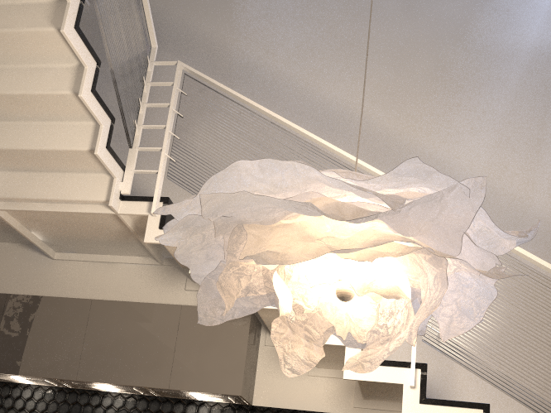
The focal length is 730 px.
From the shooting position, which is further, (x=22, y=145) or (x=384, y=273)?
(x=22, y=145)

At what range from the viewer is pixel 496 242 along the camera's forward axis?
2.06 meters

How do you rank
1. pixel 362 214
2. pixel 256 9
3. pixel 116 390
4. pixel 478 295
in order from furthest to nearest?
1. pixel 256 9
2. pixel 116 390
3. pixel 478 295
4. pixel 362 214

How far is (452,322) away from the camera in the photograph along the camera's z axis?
224cm

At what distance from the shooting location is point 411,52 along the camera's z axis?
17.7ft

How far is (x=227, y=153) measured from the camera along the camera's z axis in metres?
4.20

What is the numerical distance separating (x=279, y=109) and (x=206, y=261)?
10.7 ft

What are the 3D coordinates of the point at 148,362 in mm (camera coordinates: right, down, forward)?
(-772, 945, 4368)

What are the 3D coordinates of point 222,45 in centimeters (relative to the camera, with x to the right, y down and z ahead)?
(-41, -122, 570)

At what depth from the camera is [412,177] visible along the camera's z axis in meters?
1.69

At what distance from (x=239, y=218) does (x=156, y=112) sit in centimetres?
381

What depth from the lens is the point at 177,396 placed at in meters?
4.46

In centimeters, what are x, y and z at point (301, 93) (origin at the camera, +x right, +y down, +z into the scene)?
(19, -81, 541)

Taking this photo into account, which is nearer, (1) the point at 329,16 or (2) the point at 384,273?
(2) the point at 384,273

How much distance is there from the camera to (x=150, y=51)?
452 centimetres

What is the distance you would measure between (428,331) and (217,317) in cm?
157

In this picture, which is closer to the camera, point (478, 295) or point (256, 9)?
point (478, 295)

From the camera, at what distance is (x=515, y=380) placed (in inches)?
135

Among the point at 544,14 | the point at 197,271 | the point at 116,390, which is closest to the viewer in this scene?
the point at 197,271

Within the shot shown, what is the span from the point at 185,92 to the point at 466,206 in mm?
2933

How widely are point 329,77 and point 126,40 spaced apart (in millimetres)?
1758

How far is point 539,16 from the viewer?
210 inches

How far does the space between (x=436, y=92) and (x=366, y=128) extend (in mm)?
542
